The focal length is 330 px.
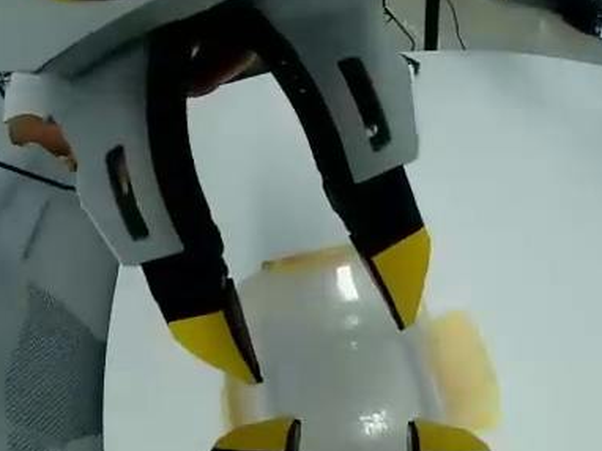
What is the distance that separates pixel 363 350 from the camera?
0.731ft

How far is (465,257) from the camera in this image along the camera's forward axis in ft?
0.82

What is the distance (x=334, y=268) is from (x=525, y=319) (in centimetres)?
16.1

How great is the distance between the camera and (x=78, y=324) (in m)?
0.28

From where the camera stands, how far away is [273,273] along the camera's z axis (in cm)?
27.8

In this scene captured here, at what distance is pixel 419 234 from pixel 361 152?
0.119 ft

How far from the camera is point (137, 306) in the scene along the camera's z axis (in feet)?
0.94

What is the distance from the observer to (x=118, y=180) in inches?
3.36

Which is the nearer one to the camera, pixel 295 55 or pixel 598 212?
pixel 295 55

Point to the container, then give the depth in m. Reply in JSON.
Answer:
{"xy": [333, 361], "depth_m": 0.223}

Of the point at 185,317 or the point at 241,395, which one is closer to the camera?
the point at 185,317

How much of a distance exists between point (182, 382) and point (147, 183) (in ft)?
0.69

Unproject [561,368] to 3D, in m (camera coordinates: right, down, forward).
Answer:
(0.193, 0.104, 0.174)

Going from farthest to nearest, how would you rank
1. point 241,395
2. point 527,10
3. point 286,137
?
point 527,10 → point 286,137 → point 241,395

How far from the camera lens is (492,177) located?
298mm

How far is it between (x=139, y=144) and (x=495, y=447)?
0.829 feet

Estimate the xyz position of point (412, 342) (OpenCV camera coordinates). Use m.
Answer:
(0.079, 0.084, 0.218)

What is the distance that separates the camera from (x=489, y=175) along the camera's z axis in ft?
0.98
